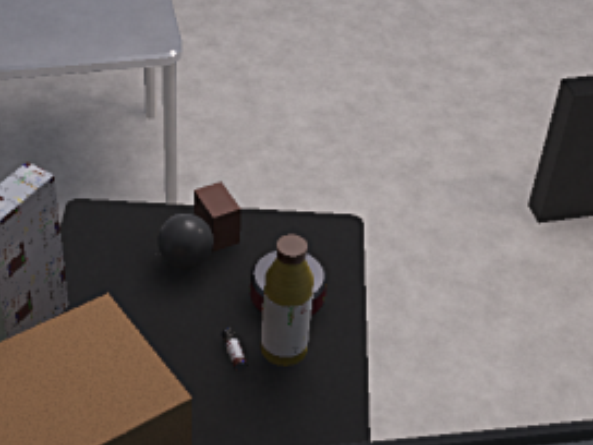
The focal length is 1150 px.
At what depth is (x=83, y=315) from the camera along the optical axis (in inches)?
45.35

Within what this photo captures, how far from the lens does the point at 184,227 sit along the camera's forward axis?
1282mm

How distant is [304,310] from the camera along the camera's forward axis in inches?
46.32

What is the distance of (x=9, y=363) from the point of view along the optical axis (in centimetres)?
110.2

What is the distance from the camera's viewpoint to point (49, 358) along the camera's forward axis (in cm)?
110.8

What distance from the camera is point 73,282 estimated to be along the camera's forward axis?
51.02 inches
